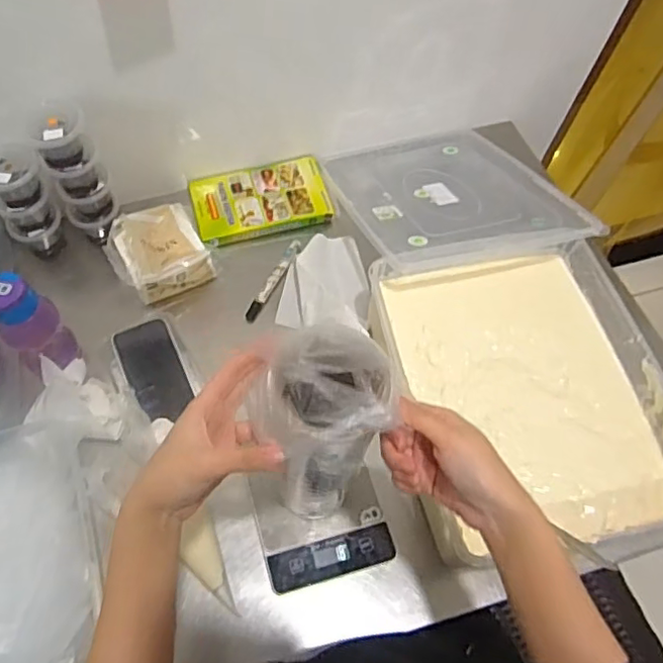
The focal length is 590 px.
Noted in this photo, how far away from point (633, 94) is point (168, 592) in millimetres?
1171

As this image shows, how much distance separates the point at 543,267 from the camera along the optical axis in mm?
795

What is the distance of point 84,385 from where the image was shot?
719mm

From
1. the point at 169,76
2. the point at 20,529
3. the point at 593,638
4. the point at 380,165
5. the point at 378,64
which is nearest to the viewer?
the point at 593,638

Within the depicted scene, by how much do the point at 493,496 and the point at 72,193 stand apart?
2.146ft

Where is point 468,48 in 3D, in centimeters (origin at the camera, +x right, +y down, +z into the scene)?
(19.7, -41.3, 85.3)

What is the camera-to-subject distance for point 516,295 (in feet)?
2.545

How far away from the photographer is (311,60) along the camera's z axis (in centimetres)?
80.0

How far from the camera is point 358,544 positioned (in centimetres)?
69.5

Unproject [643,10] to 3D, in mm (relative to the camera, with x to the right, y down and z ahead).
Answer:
(527, -548, 1024)

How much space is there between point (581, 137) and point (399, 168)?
0.556m

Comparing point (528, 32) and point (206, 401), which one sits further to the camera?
point (528, 32)

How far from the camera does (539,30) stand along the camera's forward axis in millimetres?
867

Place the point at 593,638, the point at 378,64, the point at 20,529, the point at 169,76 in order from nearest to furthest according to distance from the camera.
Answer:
1. the point at 593,638
2. the point at 20,529
3. the point at 169,76
4. the point at 378,64

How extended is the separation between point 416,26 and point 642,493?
2.078 feet

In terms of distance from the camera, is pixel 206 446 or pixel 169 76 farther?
pixel 169 76

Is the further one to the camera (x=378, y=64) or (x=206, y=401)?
(x=378, y=64)

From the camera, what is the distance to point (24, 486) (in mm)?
652

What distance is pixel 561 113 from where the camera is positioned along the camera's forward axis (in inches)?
41.64

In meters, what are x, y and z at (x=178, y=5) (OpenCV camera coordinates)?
(-0.181, -0.386, 0.656)

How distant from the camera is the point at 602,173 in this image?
50.74 inches

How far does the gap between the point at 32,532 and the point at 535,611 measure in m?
0.509

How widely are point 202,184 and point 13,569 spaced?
0.575 m
